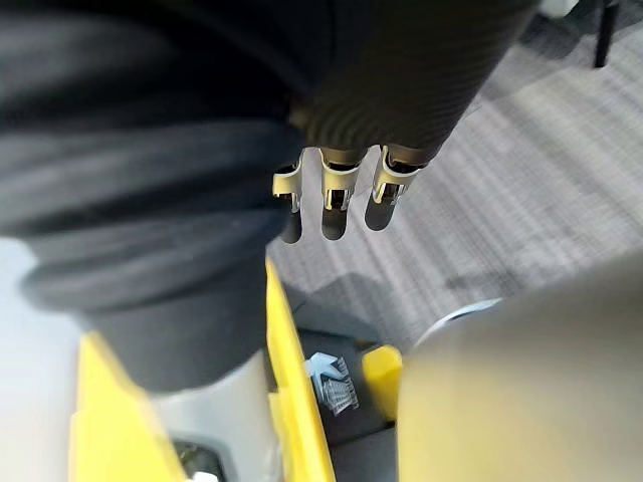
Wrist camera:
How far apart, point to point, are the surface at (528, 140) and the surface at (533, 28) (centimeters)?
24.5 centimetres.
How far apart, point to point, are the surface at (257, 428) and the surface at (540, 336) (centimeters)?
9.9 centimetres.
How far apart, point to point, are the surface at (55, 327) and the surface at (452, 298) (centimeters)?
63.5 centimetres.
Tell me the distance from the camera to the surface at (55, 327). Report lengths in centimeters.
44.8 centimetres.
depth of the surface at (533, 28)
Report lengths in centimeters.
57.7 centimetres.
